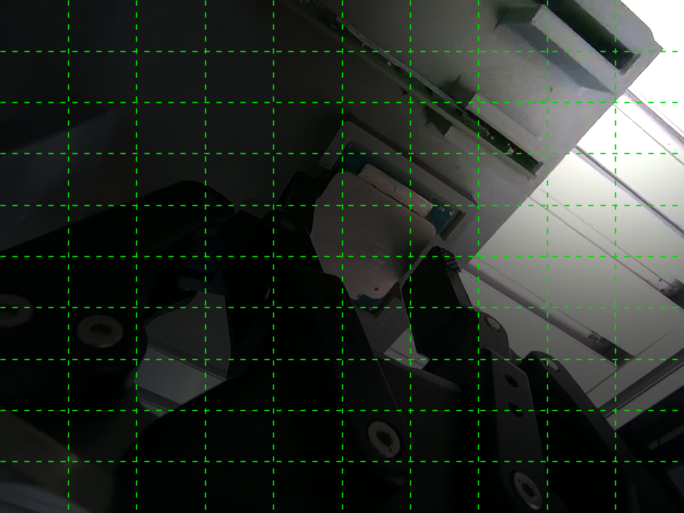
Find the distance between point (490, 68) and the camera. approximately 137 mm
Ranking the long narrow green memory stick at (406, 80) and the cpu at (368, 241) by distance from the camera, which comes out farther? the cpu
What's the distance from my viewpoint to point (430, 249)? approximately 154 mm
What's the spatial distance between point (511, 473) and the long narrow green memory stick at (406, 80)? approximately 102 mm
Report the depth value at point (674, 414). approximately 1296 mm
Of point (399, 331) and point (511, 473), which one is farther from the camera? point (399, 331)
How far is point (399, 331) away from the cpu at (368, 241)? approximately 59 mm
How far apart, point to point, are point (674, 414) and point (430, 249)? approximately 1599 mm
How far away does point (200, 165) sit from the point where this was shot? approximately 155 mm
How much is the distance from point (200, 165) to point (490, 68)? approximately 106 mm
